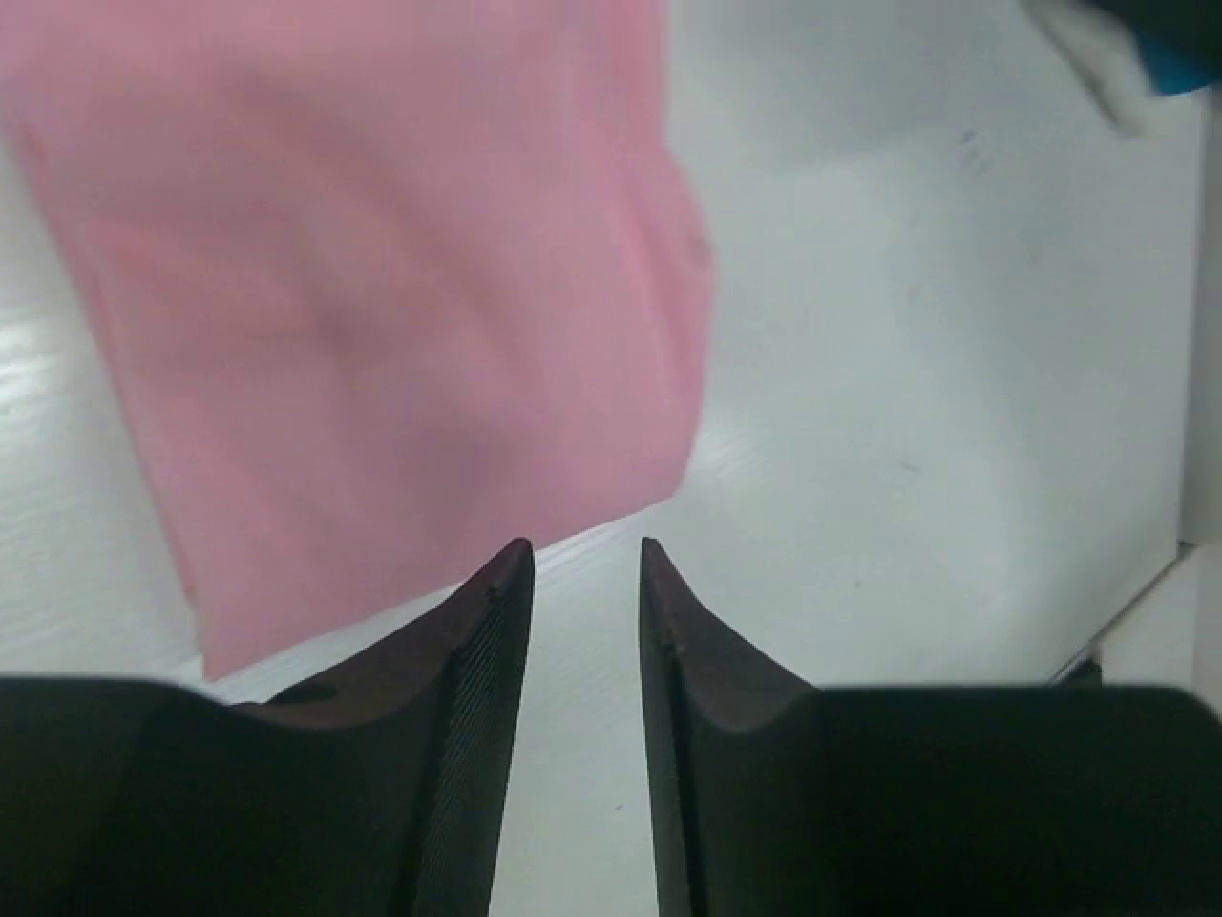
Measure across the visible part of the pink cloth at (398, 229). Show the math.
True span ≈ 20.2 cm
Opposite edges: (101, 341), (661, 132)
Span in pixels = √((661 - 101)² + (341 - 132)²) = 598 px
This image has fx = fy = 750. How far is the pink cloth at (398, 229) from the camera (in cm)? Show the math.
Depth = focal length × true span / span in pixels = 750 × 20.2 / 598 = 25.3 cm
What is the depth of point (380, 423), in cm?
24.9
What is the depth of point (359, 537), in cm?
25.2
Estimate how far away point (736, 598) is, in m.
0.361
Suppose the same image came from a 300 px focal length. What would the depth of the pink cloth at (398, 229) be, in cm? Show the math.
Depth = focal length × true span / span in pixels = 300 × 20.2 / 598 = 10.1 cm
